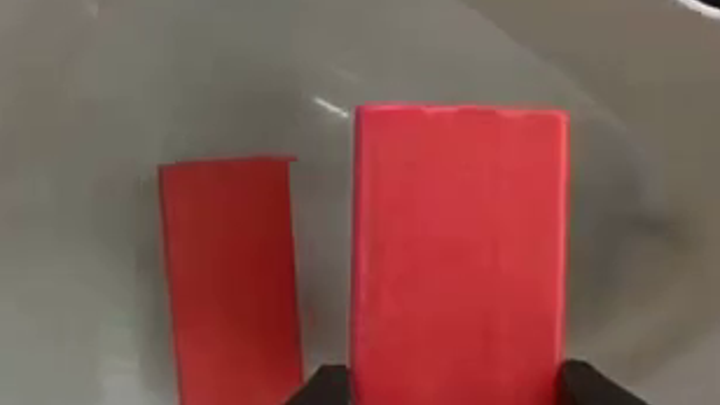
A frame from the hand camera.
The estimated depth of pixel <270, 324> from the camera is 15.3 centimeters.
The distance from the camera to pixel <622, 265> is 17.5 centimeters.
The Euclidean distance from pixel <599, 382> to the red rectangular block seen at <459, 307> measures 2.1 centimeters.
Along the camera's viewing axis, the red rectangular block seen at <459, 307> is 9.9 centimeters out.
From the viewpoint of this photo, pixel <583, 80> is 17.2 centimeters away.
